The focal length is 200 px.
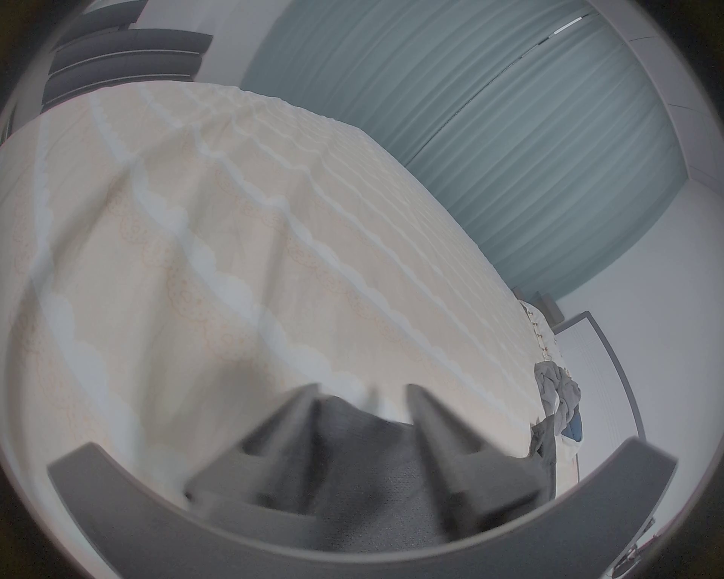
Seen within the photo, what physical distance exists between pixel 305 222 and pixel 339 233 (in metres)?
0.04

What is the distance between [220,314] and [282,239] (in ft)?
0.22

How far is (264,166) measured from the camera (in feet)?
0.53

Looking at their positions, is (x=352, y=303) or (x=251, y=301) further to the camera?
(x=352, y=303)

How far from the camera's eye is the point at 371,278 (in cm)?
17.2

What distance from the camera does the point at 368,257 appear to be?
0.19 metres

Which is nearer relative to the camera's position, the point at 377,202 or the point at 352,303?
the point at 352,303

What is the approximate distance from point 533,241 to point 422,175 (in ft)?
3.21

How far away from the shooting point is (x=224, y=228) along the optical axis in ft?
0.34

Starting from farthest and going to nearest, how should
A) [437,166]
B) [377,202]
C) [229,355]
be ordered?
[437,166] → [377,202] → [229,355]

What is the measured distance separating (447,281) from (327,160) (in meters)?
0.27

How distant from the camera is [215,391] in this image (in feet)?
0.20

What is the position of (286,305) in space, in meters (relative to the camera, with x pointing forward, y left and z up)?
(0.106, 0.042, -0.009)

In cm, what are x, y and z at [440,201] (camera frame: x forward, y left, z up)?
(125.2, -56.3, 62.3)

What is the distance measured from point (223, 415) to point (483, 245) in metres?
1.65

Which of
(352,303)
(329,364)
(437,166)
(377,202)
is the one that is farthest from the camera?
(437,166)

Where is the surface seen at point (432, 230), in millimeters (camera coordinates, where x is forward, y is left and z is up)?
(422, -164, 137)

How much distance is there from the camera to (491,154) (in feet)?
3.16

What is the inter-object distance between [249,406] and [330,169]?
290 millimetres

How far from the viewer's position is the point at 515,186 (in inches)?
39.90

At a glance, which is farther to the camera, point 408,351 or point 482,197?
point 482,197

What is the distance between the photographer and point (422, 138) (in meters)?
1.05

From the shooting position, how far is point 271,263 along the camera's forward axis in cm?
11.3
